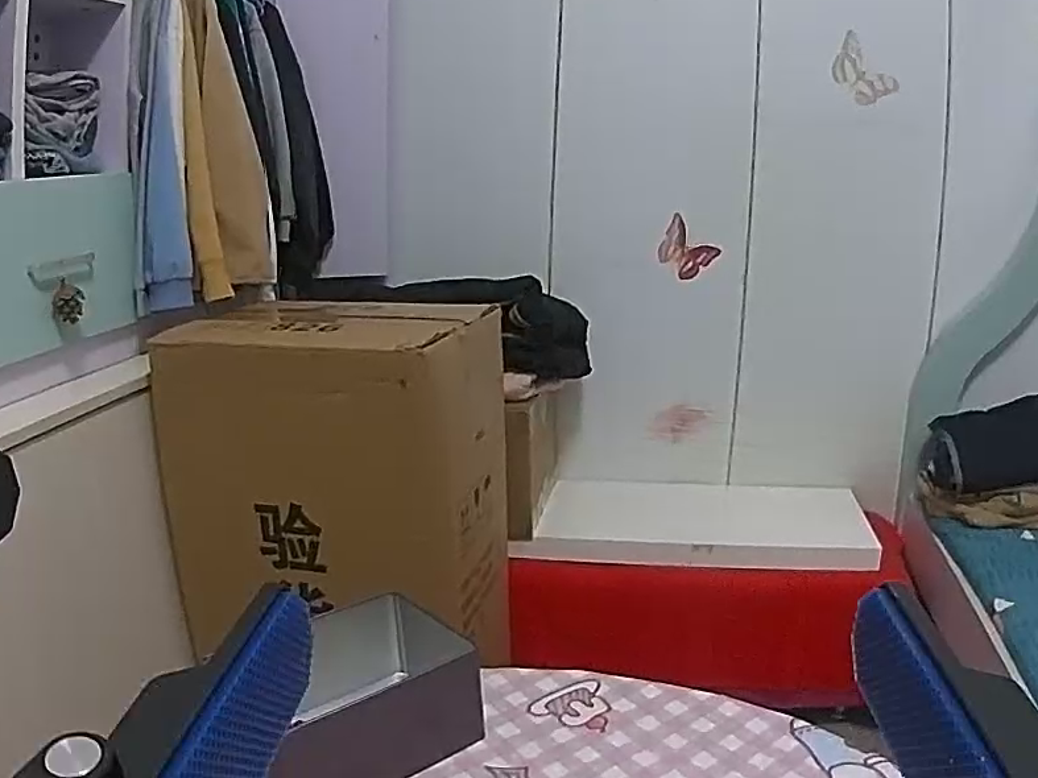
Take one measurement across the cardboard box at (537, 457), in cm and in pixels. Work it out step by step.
Physical span ≈ 22.6 cm
Edge pixels: (536, 392), (539, 514)
Apparent span = √((539 − 536)² + (514 − 392)²) = 122 px
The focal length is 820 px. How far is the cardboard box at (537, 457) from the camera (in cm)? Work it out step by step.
Distance = focal length × physical span ÷ apparent span = 820 × 22.6 ÷ 122 = 151.9 cm
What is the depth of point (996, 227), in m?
1.51
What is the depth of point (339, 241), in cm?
160.5
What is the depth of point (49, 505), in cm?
84.5
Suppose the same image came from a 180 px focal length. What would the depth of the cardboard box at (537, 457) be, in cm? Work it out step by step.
Distance = focal length × physical span ÷ apparent span = 180 × 22.6 ÷ 122 = 33.3 cm
